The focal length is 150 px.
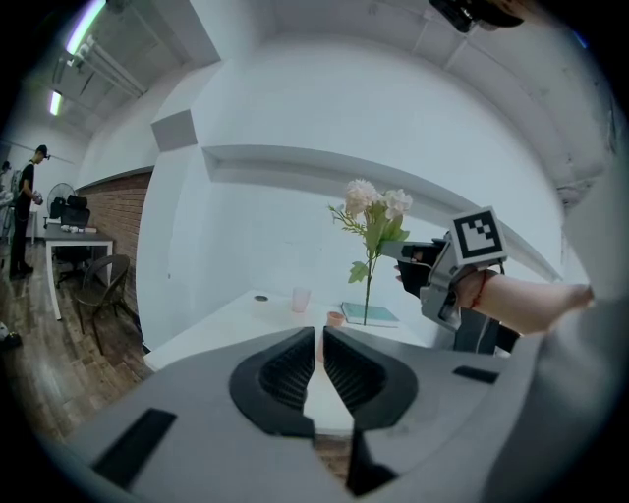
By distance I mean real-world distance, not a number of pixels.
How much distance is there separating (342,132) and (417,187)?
19.13 inches

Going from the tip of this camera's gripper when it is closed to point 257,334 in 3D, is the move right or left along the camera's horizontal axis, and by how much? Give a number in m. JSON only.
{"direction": "left", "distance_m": 0.185}

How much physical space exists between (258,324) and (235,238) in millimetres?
526

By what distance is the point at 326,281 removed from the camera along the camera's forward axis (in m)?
0.765

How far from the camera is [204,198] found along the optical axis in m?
0.762

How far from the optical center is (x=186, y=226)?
0.670 meters

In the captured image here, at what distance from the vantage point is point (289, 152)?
65.0cm

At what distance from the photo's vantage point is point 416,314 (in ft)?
2.473

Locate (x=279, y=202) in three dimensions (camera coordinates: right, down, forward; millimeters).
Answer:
(-196, -260, 766)

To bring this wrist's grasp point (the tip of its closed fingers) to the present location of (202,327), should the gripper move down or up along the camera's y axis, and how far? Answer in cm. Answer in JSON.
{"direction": "down", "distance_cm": 17.4}

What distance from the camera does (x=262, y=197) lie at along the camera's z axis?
30.24 inches

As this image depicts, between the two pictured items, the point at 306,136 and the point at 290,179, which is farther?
the point at 290,179

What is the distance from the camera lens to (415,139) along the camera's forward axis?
0.579 meters

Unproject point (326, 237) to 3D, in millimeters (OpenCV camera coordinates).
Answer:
(56, -71, 761)

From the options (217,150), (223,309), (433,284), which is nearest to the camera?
(433,284)

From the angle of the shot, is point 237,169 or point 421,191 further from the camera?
point 237,169

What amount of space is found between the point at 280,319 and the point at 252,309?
126mm

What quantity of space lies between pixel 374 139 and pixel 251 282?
3.209ft

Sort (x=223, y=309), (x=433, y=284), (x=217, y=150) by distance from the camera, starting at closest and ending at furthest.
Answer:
(x=433, y=284) → (x=223, y=309) → (x=217, y=150)

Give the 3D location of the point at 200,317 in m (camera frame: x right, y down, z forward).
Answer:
(-0.761, 0.443, 0.788)

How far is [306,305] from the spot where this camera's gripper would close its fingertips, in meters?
0.547

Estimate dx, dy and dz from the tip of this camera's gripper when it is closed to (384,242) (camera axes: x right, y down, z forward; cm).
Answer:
(11.1, -6.9, 13.3)

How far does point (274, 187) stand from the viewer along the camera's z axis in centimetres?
76.5

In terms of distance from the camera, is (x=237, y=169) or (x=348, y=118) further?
(x=237, y=169)

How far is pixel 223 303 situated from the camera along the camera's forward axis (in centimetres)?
78.5

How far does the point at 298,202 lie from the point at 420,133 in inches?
30.87

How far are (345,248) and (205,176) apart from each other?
3.042 feet
